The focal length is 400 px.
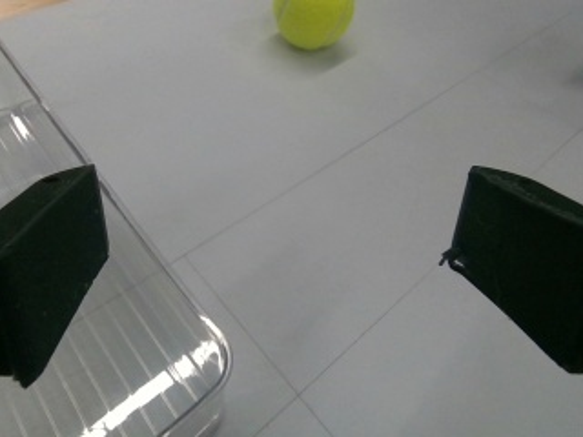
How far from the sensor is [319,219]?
0.241 metres

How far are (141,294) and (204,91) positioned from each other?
6.70 inches

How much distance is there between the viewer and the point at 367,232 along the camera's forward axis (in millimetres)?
241

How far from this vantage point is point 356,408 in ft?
0.590

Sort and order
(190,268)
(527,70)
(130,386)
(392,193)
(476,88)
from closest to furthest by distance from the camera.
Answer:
1. (130,386)
2. (190,268)
3. (392,193)
4. (476,88)
5. (527,70)

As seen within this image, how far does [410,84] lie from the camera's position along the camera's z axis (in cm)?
33.9

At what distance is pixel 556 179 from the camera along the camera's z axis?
29.3 centimetres

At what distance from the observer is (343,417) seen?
0.176 metres

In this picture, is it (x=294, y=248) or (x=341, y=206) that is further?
(x=341, y=206)

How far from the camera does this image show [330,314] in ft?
0.674

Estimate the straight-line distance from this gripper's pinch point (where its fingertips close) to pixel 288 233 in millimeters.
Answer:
125

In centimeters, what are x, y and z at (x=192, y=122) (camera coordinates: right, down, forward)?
(-7.1, -6.8, 27.5)

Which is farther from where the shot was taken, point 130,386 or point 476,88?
point 476,88

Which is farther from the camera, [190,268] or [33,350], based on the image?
[190,268]

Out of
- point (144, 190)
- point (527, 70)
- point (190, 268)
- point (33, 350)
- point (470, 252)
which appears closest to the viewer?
point (33, 350)

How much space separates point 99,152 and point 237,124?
3.76 inches

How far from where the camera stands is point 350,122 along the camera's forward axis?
299 mm

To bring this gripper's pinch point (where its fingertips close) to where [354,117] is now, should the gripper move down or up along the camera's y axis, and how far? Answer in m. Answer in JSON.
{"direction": "up", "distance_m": 0.072}

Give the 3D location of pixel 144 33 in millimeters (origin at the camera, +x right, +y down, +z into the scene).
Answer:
(-129, -163, 336)

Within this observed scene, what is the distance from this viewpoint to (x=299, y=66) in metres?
0.333

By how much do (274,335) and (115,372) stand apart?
0.075m

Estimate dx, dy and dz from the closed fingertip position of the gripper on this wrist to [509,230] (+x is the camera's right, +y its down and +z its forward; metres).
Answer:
(0.048, 0.007, -0.025)

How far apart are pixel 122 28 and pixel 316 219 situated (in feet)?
0.837

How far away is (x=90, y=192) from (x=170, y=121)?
0.668 feet

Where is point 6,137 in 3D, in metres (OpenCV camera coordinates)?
(-0.187, -0.053, 0.242)

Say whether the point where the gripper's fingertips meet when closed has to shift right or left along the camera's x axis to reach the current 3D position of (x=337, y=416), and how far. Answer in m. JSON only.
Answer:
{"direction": "right", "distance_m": 0.025}

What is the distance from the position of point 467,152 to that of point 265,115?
14.9cm
